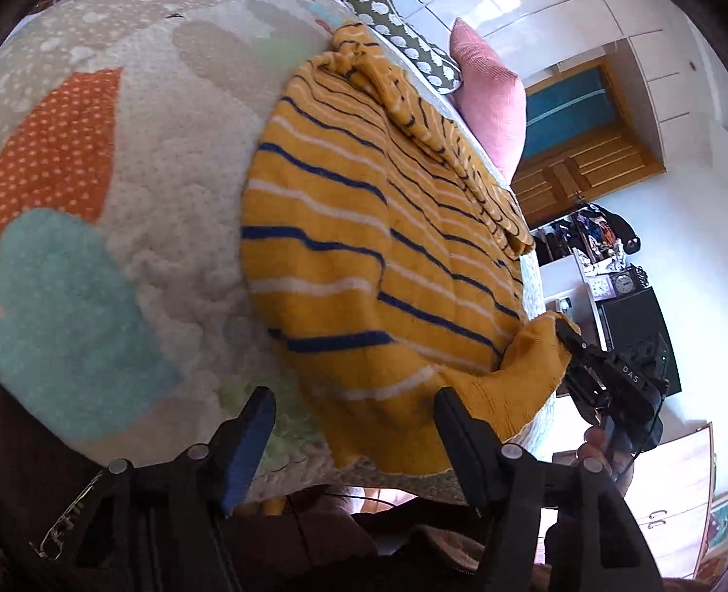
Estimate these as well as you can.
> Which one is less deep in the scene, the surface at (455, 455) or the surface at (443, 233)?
the surface at (455, 455)
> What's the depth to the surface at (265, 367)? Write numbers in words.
one hundred seven millimetres
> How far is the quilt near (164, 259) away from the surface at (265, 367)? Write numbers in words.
fifty-six millimetres
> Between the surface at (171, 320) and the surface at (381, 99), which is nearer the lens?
the surface at (171, 320)
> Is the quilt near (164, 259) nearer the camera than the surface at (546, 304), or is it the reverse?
the quilt near (164, 259)
